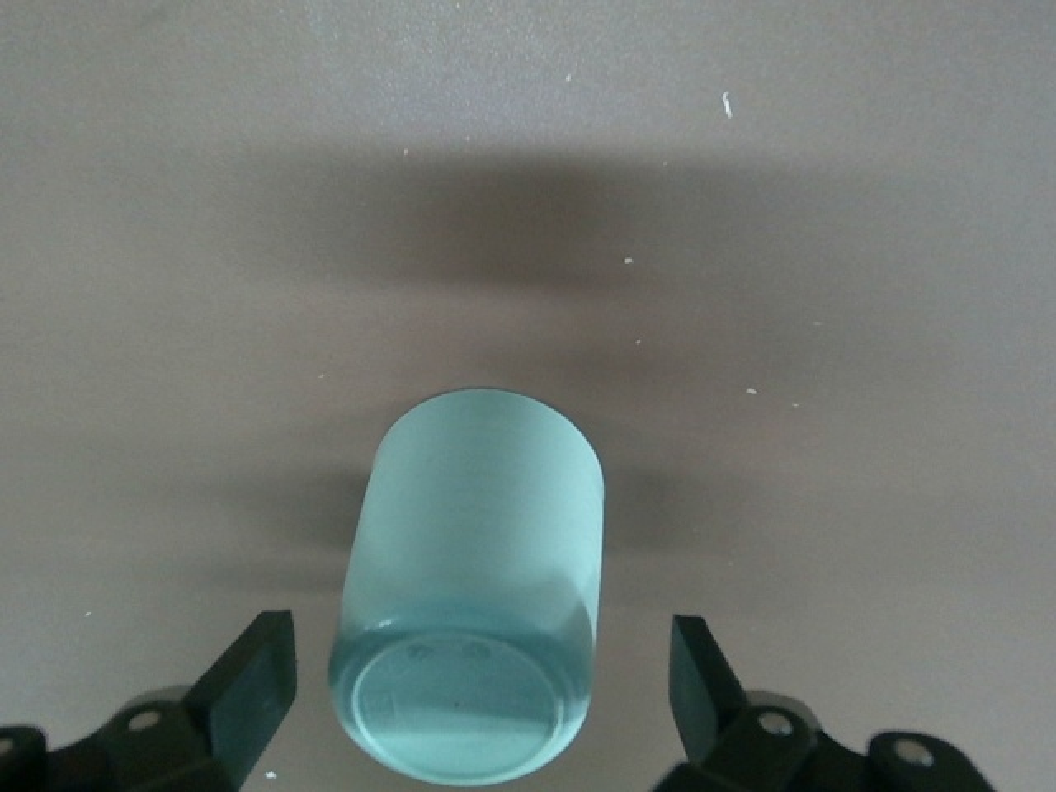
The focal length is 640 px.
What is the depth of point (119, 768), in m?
0.096
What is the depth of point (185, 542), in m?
0.216
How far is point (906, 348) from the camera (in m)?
0.184
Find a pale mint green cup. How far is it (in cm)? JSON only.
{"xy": [464, 655], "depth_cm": 12.5}
